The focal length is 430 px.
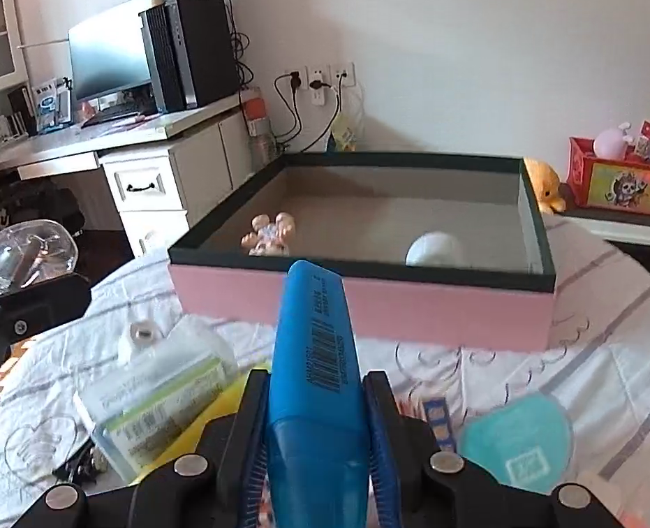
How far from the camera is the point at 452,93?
1.276 meters

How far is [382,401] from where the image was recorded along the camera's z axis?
0.312 feet

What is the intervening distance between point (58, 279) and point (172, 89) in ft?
4.198

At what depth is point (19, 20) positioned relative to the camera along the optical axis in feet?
5.425

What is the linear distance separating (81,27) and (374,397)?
6.369ft

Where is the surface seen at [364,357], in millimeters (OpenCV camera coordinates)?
(25, 61, 274)

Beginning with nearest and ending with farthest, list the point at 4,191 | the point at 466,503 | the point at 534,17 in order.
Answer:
the point at 466,503 → the point at 534,17 → the point at 4,191

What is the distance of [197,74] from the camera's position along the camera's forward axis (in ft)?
3.980

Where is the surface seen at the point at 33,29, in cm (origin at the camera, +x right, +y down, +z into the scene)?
(-155.0, -127.9, 166.2)

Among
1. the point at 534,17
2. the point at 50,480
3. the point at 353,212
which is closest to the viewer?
the point at 50,480

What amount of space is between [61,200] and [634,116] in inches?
86.28

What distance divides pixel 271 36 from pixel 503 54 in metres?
0.789

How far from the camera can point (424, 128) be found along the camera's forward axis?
136.7 centimetres

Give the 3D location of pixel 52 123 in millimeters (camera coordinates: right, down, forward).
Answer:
(-1410, -742, 1829)

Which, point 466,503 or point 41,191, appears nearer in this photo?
point 466,503

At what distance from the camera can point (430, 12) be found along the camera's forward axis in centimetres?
116.3

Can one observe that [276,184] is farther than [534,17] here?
No

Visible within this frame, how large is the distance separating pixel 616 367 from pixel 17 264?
34.0 cm

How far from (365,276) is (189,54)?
1.183 metres

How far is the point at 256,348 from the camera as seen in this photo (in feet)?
0.958

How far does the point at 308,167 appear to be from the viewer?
49.2 centimetres

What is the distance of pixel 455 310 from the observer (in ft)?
0.853

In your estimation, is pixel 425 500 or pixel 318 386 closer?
pixel 425 500
